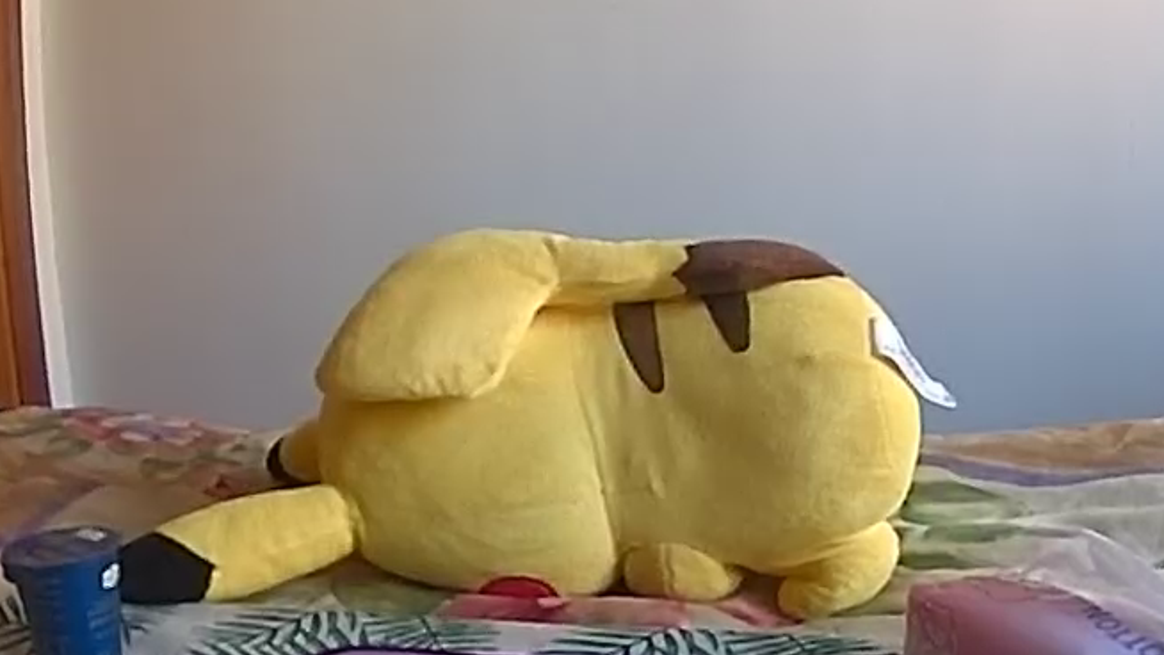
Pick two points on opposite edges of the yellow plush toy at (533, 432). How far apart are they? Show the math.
Physical size ~ 21.5 cm
Endpoints: (531, 577), (538, 233)
Size in the image = sqrt((538 - 531)**2 + (577 - 233)**2) = 344 px
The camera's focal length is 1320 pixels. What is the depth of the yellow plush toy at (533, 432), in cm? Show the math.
Distance = focal length * physical size / size in the image = 1320 * 21.5 / 344 = 82.5 cm
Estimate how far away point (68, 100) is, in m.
1.919
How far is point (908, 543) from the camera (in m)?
0.877
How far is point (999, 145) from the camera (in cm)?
172.2
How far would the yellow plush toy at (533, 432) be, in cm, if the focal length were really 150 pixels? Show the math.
Distance = focal length * physical size / size in the image = 150 * 21.5 / 344 = 9.4 cm
